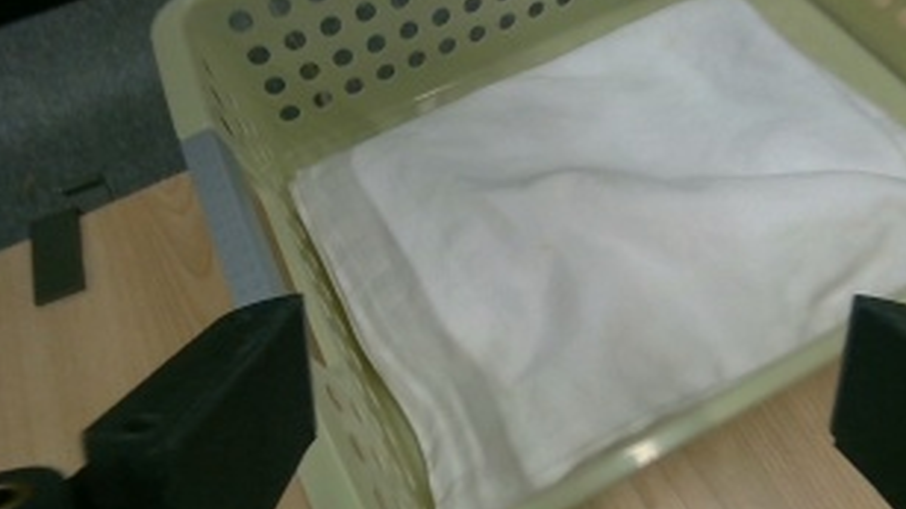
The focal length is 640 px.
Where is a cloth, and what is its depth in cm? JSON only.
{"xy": [616, 228], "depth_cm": 22.8}
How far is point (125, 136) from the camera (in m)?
1.151
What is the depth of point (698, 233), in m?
0.225
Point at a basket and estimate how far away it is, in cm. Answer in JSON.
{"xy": [325, 42], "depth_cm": 25.5}
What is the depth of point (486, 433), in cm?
21.0
